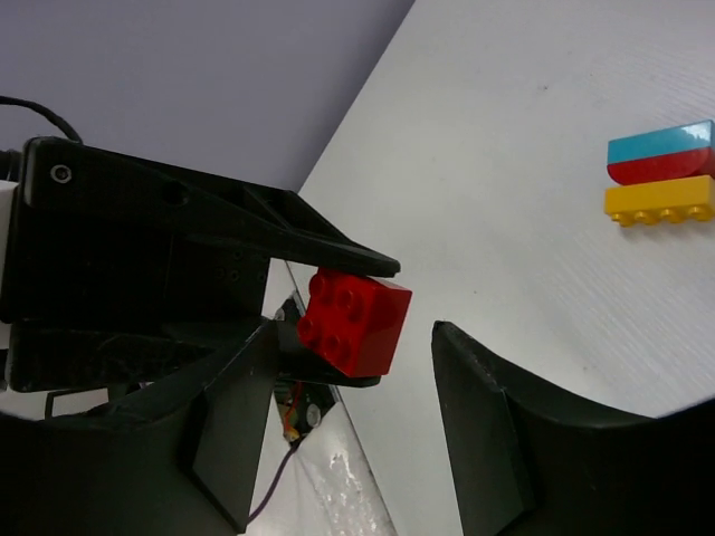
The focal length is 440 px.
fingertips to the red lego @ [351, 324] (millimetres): 5
